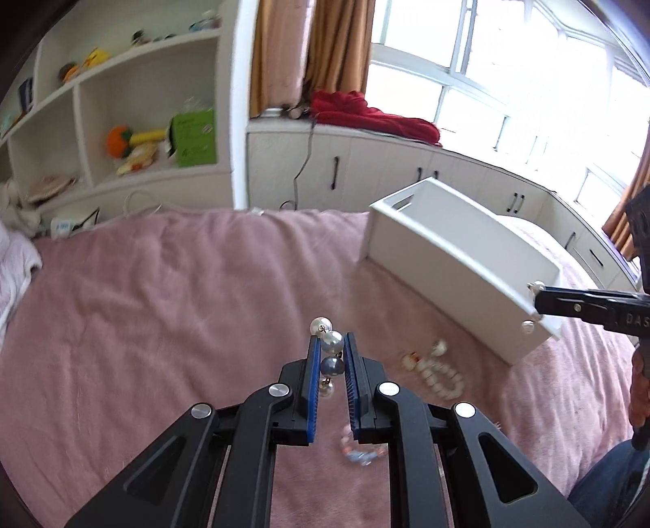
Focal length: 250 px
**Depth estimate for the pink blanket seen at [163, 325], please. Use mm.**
256 mm

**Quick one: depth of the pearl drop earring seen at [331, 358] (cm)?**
12.2 cm

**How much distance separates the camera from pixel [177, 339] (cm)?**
24.8 cm

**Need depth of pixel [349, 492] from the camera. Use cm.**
16.4 cm

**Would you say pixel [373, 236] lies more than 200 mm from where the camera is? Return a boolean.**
true

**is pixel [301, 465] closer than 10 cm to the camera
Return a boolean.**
false

